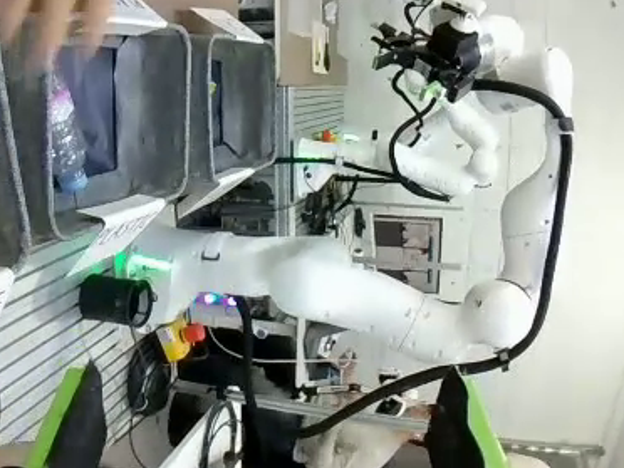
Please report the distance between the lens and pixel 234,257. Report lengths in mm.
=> roughly 1058 mm
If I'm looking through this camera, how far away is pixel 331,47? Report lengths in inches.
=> roughly 100.5 in
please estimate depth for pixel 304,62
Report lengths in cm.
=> roughly 222.7 cm
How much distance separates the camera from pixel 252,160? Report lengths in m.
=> roughly 1.106 m
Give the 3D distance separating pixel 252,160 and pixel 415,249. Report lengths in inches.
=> roughly 79.4 in
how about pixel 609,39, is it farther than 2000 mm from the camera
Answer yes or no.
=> yes
